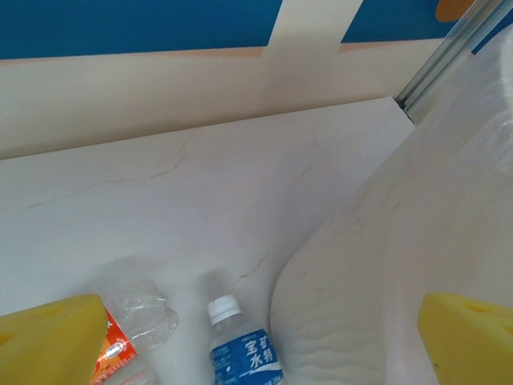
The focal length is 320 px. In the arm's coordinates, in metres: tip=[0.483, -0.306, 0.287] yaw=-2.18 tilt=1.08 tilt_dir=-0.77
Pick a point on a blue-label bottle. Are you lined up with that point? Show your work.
Blue-label bottle: at (241, 353)
Where the gripper would land if lowered straight down: (186, 377)
Offset right in the picture ≈ 0.041 m
Offset up in the picture ≈ 0.015 m
Picture right, in the arm's axes = (cos(yaw), sin(yaw)) = (cos(-2.18), sin(-2.18)) = (-0.572, -0.820)
Picture up, in the arm's axes = (-sin(yaw), cos(yaw)) = (0.820, -0.572)
Move = offset right × picture right + offset up × picture up = 0.041 × (-0.572, -0.820) + 0.015 × (0.820, -0.572) = (-0.011, -0.042) m
New position = tip + move = (0.483, -0.306) + (-0.011, -0.042) = (0.472, -0.348) m
Distance to move = √((-0.011)² + (-0.042)²) = 0.043 m
Lined up (within 0.02 m)? 0.043 ≥ 0.02, so no
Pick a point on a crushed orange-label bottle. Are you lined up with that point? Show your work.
Crushed orange-label bottle: at (132, 325)
Where the gripper would land if lowered straight down: (186, 377)
Offset right in the picture ≈ -0.053 m
Offset up in the picture ≈ 0.035 m
Picture right, in the arm's axes = (cos(yaw), sin(yaw)) = (cos(-2.18), sin(-2.18)) = (-0.572, -0.820)
Picture up, in the arm's axes = (-sin(yaw), cos(yaw)) = (0.820, -0.572)
Move = offset right × picture right + offset up × picture up = -0.053 × (-0.572, -0.820) + 0.035 × (0.820, -0.572) = (0.059, 0.023) m
New position = tip + move = (0.483, -0.306) + (0.059, 0.023) = (0.542, -0.283) m
Distance to move = √(0.059² + 0.023²) = 0.063 m
Lined up (within 0.02 m)? 0.063 ≥ 0.02, so no
